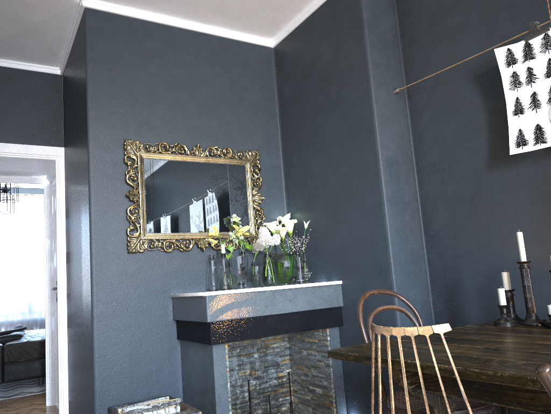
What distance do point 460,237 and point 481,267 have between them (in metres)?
0.21

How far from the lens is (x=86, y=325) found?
3.14 meters

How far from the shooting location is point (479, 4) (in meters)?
2.68

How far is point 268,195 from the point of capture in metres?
3.77

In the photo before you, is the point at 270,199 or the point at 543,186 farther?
the point at 270,199

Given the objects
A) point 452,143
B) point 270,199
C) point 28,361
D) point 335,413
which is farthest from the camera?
point 28,361

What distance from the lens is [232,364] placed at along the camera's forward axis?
335 centimetres

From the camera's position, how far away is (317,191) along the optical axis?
348cm

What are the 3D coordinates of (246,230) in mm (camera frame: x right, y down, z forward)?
(-217, 123, 3598)

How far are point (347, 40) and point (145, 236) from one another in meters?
1.89

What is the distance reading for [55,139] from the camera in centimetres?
410

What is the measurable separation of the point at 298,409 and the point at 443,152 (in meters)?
2.07

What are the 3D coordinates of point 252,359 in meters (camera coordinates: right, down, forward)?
(-0.16, 1.04, 3.43)

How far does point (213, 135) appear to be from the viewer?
3.61 m

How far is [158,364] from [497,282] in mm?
2133

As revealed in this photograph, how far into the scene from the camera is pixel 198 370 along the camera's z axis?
295 cm

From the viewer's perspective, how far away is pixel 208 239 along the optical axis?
335cm

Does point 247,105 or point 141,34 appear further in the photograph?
point 247,105

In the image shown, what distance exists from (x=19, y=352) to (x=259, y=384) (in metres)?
3.32

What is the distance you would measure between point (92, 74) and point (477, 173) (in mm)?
2531

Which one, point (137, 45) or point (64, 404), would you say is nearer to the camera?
point (137, 45)

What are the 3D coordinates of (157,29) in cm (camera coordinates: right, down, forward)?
(-87, -136, 351)

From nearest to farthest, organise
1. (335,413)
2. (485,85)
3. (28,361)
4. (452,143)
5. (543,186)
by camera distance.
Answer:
(543,186)
(485,85)
(452,143)
(335,413)
(28,361)
